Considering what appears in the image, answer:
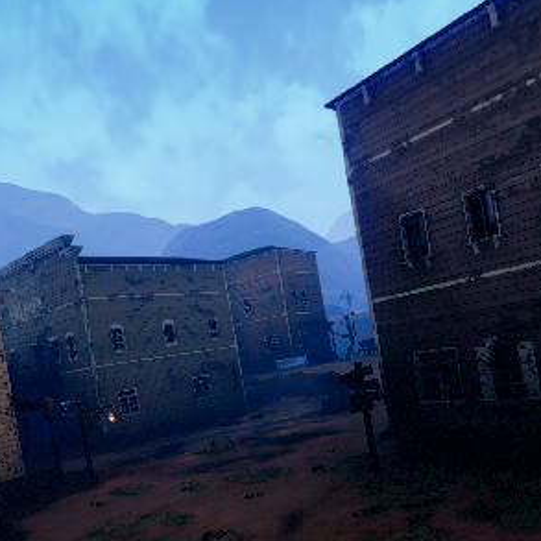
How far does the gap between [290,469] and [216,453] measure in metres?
6.86

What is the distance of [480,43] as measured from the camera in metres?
15.5

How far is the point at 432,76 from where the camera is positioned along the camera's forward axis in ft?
54.1

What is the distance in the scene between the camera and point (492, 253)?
49.9 feet

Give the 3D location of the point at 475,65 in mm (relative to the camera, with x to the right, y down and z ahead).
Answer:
(4847, -4732, 15598)

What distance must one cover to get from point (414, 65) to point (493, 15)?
2.31 meters

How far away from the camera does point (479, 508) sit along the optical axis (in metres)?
12.0

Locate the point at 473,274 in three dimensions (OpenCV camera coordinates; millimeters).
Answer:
(5103, 237, 15604)

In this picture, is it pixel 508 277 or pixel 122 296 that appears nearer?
pixel 508 277

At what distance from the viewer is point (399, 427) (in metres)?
17.4

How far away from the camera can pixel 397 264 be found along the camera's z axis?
1741 cm

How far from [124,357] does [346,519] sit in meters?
24.9

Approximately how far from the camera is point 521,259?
14664 mm

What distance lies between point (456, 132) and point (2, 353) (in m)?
17.1

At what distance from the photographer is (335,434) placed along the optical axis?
25351mm

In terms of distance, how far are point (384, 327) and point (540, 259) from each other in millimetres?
4891

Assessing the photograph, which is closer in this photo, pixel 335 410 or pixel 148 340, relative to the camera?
pixel 335 410

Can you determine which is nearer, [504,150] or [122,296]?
[504,150]

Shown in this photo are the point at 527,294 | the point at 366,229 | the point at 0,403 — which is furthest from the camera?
the point at 0,403

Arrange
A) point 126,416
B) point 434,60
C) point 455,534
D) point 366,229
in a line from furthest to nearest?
point 126,416 → point 366,229 → point 434,60 → point 455,534

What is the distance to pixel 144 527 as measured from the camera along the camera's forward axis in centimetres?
1485

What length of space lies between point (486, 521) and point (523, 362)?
4.62 metres

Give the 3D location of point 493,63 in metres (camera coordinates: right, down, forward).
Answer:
(5.15, -4.65, 15.23)
